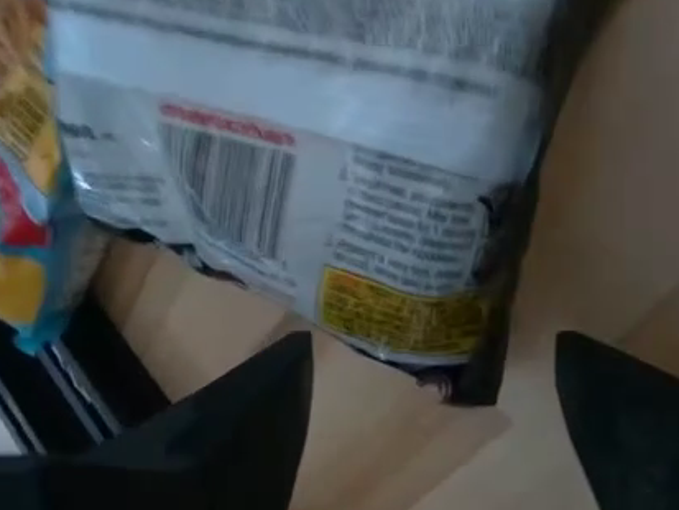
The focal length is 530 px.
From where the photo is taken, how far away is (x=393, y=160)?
8.7cm

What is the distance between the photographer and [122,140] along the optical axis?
4.75 inches

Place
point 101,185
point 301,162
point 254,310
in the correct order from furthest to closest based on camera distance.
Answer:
point 254,310 → point 101,185 → point 301,162

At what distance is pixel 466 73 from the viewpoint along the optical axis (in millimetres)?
76

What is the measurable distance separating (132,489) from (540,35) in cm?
7.4

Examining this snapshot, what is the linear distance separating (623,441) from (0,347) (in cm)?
21.4

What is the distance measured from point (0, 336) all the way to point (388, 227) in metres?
0.183

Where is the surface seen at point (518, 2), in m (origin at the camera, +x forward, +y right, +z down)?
(0.072, 0.025, -0.035)

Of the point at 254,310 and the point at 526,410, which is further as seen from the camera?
the point at 254,310

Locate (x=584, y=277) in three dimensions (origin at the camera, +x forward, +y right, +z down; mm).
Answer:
(101, 48, 4)

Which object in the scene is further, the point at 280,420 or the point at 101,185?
the point at 101,185

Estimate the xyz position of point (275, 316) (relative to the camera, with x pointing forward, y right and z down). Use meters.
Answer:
(0.152, -0.018, 0.017)

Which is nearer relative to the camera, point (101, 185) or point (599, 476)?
point (599, 476)

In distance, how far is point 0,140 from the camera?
0.156 metres

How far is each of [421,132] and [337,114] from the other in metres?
0.016

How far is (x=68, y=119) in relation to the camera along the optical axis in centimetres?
12.7

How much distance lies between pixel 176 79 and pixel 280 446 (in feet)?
0.234

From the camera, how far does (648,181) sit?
0.091 m

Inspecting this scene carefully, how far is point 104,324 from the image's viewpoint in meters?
0.200

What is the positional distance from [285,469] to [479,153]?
0.059 meters

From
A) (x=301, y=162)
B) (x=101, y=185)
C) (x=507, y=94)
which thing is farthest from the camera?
(x=101, y=185)

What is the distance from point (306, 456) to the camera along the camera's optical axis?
155 millimetres

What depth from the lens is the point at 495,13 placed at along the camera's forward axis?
7.3 centimetres
